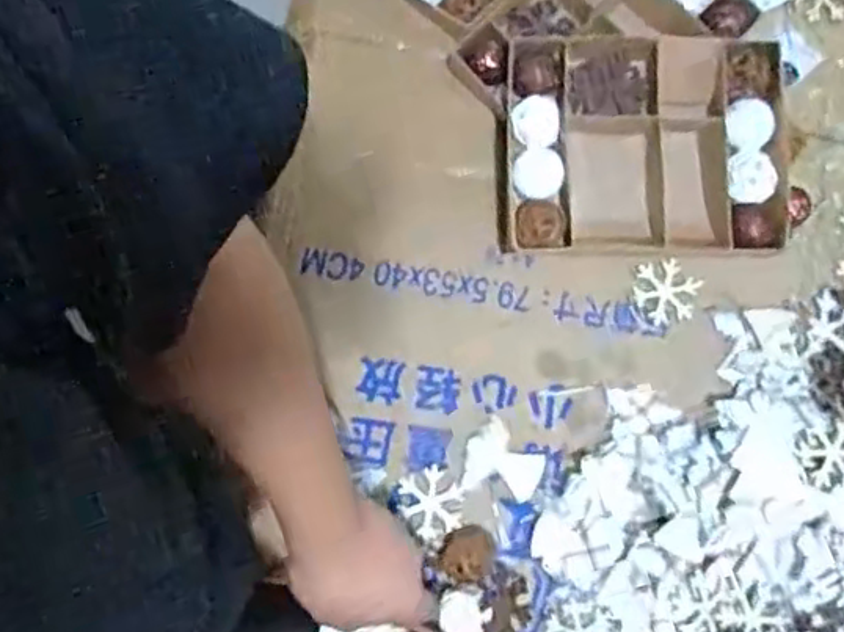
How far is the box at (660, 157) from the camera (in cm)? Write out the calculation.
Edges: (496, 148), (787, 148)
Physical size ≈ 22.7 cm
Size in pixels = 787 - 496 = 291 px
Focal length ≈ 950 px
Depth = focal length · physical size / size in pixels = 950 · 22.7 / 291 = 74.1 cm
